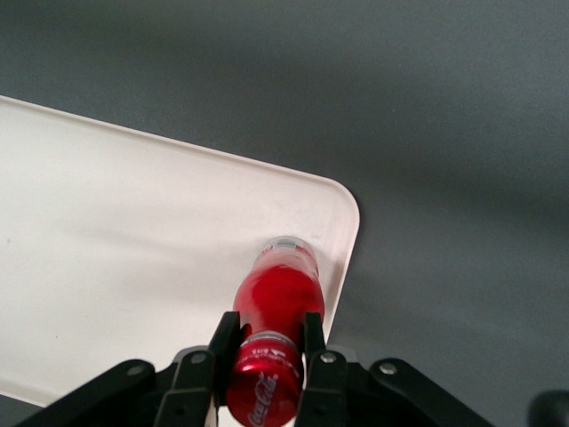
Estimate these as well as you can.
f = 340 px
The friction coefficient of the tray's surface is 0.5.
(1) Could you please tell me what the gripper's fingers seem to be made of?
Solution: Black plastic, it seems
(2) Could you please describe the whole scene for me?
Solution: A black gripper reaches in from the bottom of the view, with its fingers on either side of a red Coca-Cola bottle. The bottle is over the corner of a pale, cream-coloured tray with a raised rim. The tray rests on a plain dark grey surface.
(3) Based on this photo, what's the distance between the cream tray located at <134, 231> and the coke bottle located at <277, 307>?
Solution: ~7.7 in
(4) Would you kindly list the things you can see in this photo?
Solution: A red bottle, a pale tray, a black gripper and a dark grey surface are in view.
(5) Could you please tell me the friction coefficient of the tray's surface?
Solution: 0.5
